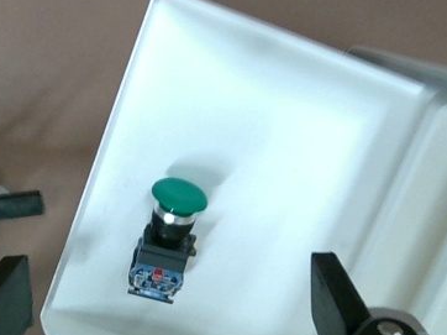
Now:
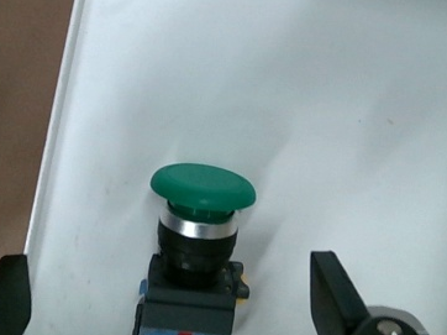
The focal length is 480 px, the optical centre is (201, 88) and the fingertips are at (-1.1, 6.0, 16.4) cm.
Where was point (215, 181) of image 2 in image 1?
[187, 194]
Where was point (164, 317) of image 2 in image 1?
[149, 259]
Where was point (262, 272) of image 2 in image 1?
[205, 242]
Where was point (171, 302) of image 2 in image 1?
[154, 252]
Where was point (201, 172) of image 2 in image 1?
[180, 187]
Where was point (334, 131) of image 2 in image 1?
[259, 172]
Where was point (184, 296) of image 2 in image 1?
[162, 250]
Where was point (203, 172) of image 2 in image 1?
[181, 187]
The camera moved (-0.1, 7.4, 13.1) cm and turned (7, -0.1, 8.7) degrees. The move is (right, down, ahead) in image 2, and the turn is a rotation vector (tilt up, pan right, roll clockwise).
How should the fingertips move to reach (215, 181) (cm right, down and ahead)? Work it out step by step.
Same point in image 1: (187, 194)
Lens distortion: small
Corrected for the turn = (187, 194) rotated by (-7, 0.1, -8.7) degrees = (209, 258)
Parallax in y = 258 − 181 = 77 px
Pixels from centre = 258 − 88 = 170 px
Depth = (focal length × move down − pixels from centre × move ahead) / parallax = (480 × 7.4 − 170 × 13.1) / 77 = (3552 − 2227) / 77 = 1325 / 77 = 17.2 cm
Right of the camera = (x − centre x) × depth / focal length = (215 − 201) × 17.2 / 480 = 0.5 cm
Down from the camera = (y − centre y) × depth / focal length = (181 − 88) × 17.2 / 480 = 3.3 cm
From the fingertips = (right, down, depth) − fingertips = (0.5, 3.3, 17.2) − (-1.1, 6.0, 16.4) = (1.6, -2.7, 0.8) cm
Between the fingers? no
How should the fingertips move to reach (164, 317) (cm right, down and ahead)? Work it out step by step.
Same point in image 1: (149, 259)
Lens distortion: small
Corrected for the turn = (149, 259) rotated by (-7, 0.1, -8.7) degrees = (180, 335)
Parallax in y = 335 − 317 = 18 px
Pixels from centre = 335 − 88 = 247 px
Depth = (focal length × move down − pixels from centre × move ahead) / parallax = (480 × 7.4 − 247 × 13.1) / 18 = (3552 − 3235.7) / 18 = 316.3 / 18 = 17.6 cm
Right of the camera = (x − centre x) × depth / focal length = (164 − 201) × 17.6 / 480 = -1.4 cm
Down from the camera = (y − centre y) × depth / focal length = (317 − 88) × 17.6 / 480 = 8.4 cm
From the fingertips = (right, down, depth) − fingertips = (-1.4, 8.4, 17.6) − (-1.1, 6.0, 16.4) = (-0.3, 2.4, 1.2) cm
Between the fingers? no
